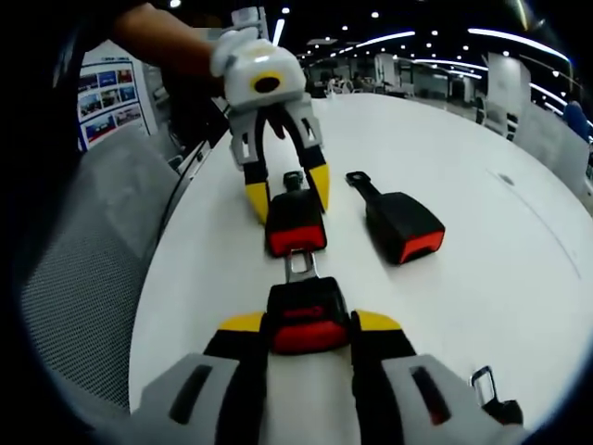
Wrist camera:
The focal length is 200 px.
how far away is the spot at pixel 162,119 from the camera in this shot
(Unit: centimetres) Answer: 148.4
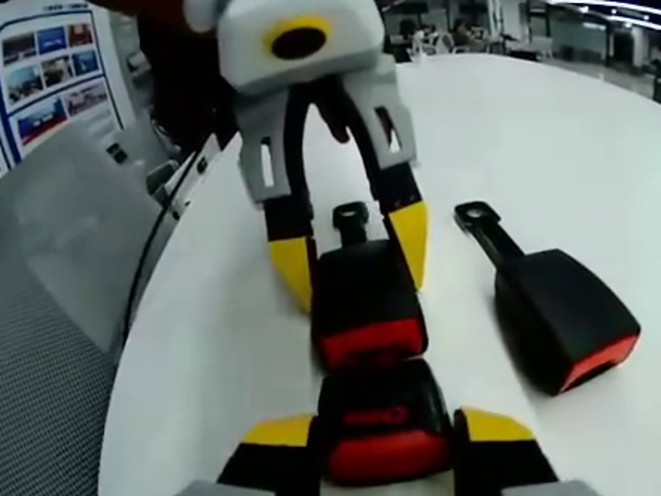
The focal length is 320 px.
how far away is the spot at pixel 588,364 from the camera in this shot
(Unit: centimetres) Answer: 8.4
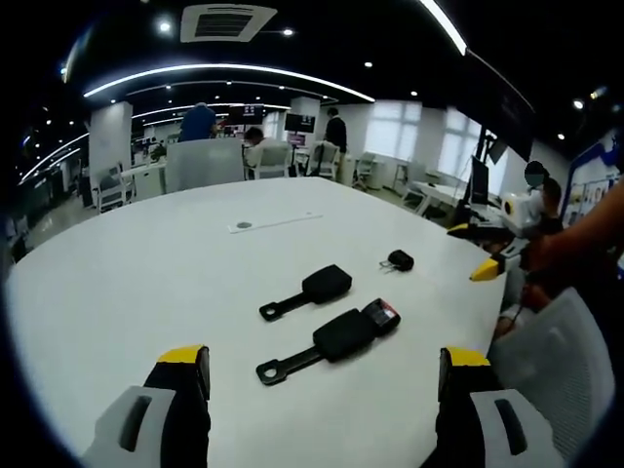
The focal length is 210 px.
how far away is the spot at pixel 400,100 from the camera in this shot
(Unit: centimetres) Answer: 329.2
